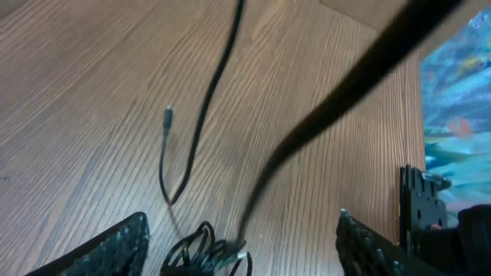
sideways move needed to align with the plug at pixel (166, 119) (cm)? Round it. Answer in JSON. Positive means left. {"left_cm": 13}
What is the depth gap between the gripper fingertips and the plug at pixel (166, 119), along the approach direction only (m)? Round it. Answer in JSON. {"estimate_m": 0.30}
